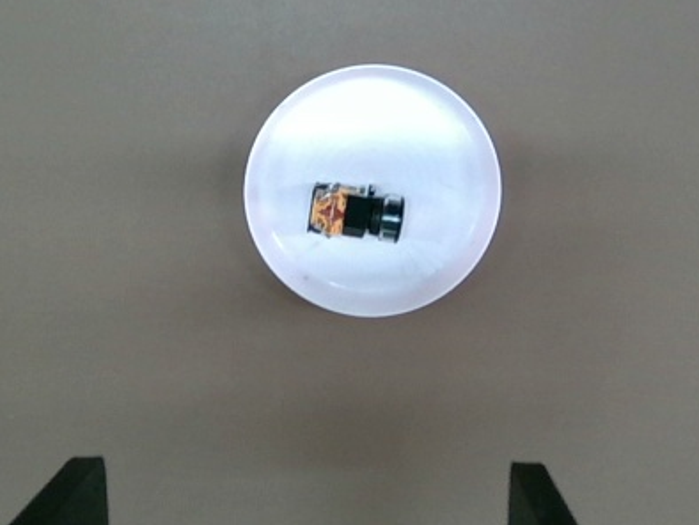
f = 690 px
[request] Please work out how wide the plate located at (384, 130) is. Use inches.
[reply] around 7.3 in
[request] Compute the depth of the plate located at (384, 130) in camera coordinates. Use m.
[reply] around 0.501 m
